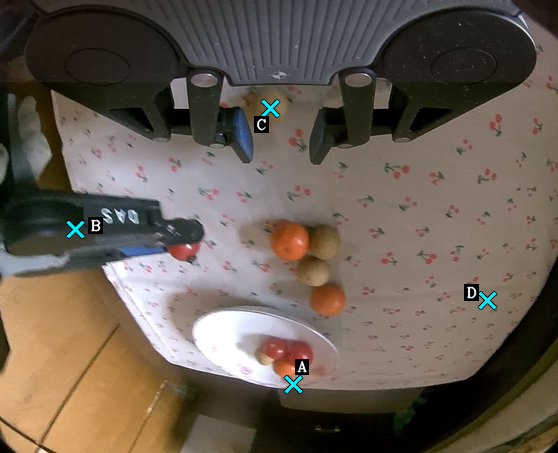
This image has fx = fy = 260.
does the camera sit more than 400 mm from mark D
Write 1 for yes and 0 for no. 0
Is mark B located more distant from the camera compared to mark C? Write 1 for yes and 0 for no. 0
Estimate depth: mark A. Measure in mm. The camera is 326 mm from mark A.
